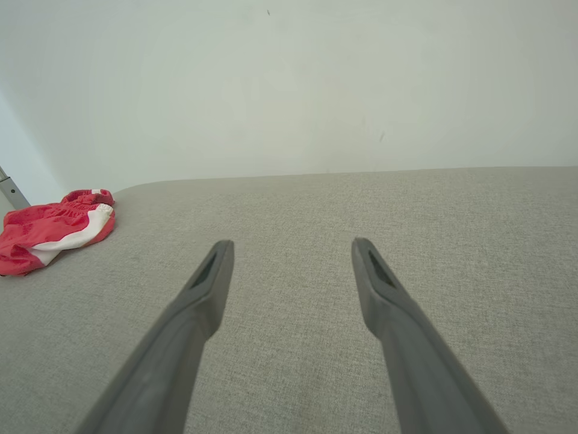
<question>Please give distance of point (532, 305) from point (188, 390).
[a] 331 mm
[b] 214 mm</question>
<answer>b</answer>
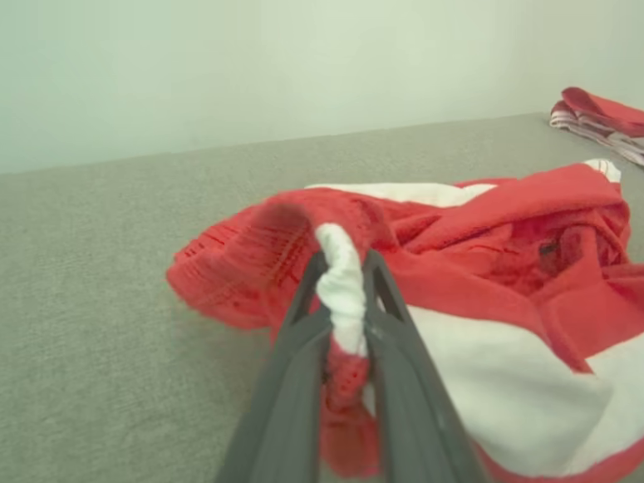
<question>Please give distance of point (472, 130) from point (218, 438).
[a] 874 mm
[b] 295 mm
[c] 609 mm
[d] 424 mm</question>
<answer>d</answer>
